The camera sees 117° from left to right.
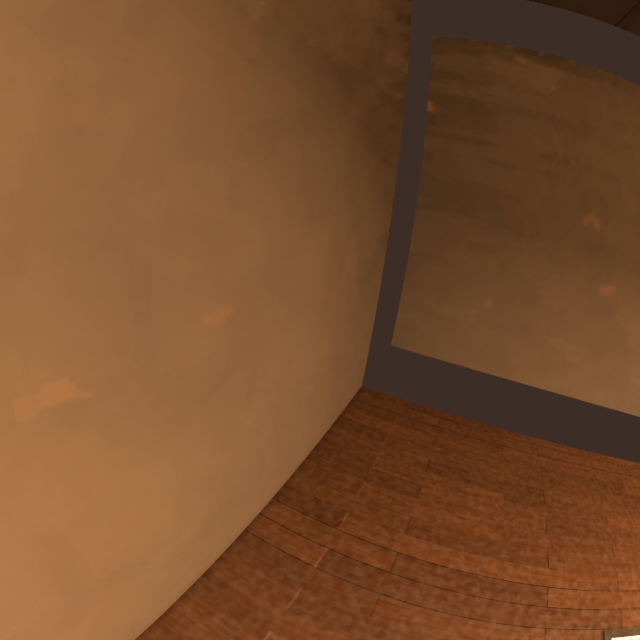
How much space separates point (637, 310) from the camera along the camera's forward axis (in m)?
2.091

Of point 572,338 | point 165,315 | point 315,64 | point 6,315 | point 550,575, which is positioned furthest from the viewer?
point 572,338

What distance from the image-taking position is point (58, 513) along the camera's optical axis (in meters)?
0.427

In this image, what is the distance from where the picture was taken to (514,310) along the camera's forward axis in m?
2.800

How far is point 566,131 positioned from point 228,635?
433.7 centimetres

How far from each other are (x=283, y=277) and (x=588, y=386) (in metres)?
3.561

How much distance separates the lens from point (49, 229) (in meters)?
0.363

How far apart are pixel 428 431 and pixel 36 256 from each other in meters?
2.413

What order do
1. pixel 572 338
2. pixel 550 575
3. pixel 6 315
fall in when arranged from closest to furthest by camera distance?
pixel 6 315, pixel 550 575, pixel 572 338

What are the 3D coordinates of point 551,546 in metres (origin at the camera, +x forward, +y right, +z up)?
(1.129, 1.344, -1.315)

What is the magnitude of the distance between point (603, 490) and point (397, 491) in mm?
1720

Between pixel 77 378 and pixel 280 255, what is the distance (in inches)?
28.62

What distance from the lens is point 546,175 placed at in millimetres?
2261

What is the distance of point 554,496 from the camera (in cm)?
148.3

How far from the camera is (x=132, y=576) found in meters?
0.637

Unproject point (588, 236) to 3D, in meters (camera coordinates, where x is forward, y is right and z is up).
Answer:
(2.217, 2.637, 0.820)

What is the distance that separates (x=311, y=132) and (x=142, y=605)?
1833 millimetres

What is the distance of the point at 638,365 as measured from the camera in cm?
218.1

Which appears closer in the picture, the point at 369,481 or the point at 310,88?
the point at 310,88

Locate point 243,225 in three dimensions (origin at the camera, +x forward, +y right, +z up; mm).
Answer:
(819, -210, 259)

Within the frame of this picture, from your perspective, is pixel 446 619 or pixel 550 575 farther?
pixel 550 575

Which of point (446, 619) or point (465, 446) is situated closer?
point (446, 619)

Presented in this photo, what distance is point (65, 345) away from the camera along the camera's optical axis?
43.9cm
